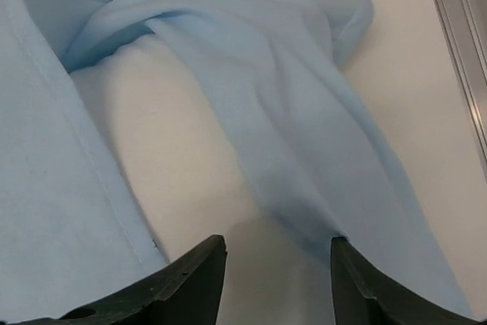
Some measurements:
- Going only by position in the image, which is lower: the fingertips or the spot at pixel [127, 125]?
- the fingertips
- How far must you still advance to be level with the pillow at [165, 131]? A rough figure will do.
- 5 centimetres
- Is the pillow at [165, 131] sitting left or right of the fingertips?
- left
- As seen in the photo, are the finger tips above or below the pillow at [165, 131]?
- below
